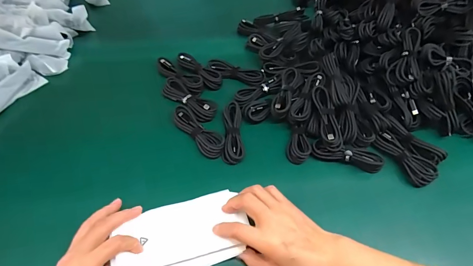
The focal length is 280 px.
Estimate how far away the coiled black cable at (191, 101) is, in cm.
50.0
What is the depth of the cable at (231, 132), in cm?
45.8
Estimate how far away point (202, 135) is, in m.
0.45
